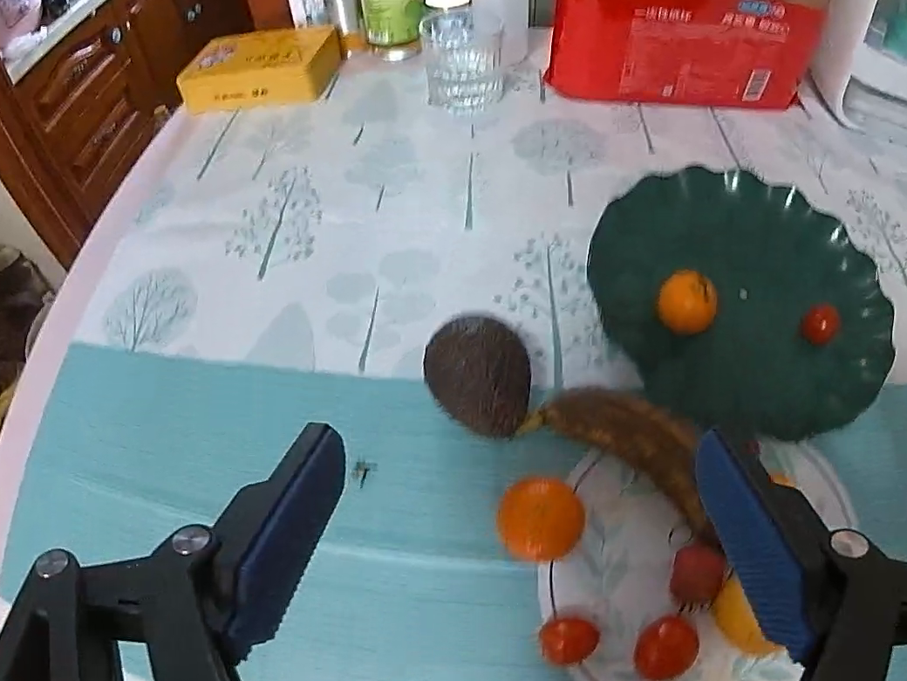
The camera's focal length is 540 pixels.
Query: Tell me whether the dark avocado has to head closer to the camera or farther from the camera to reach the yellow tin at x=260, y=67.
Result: Farther
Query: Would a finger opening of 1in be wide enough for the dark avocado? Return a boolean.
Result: False
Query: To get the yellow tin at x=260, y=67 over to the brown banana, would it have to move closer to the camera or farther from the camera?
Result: Closer
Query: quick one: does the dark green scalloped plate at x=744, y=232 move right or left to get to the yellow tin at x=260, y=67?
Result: Left
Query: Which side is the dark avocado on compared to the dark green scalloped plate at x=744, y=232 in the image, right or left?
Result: Left
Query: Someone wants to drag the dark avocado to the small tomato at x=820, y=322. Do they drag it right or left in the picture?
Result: Right
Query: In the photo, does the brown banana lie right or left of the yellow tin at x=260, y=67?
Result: Right
